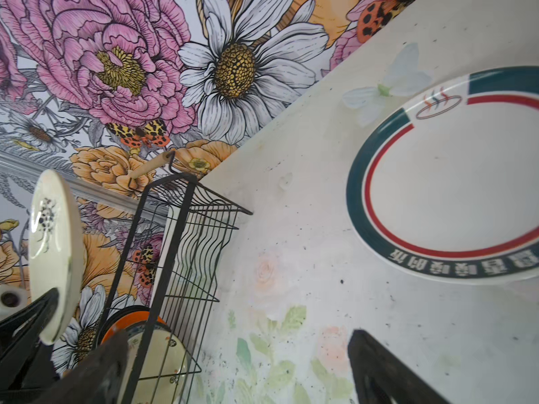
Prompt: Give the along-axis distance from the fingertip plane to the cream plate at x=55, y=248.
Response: Projected onto the approach axis, the distance from the fingertips to the cream plate at x=55, y=248 comes to 13.1 cm.

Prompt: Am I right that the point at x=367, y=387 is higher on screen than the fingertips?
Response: No.

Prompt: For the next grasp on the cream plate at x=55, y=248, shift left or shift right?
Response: Relative to the end effector, the cream plate at x=55, y=248 falls on the left.

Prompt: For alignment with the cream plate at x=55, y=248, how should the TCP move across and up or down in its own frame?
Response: To line the gripper up with the cream plate at x=55, y=248 in its own frame, it should move 18.4 cm to the left and 4.6 cm down.

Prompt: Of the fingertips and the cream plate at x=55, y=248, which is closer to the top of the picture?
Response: The cream plate at x=55, y=248 is closer to the top edge than the fingertips.

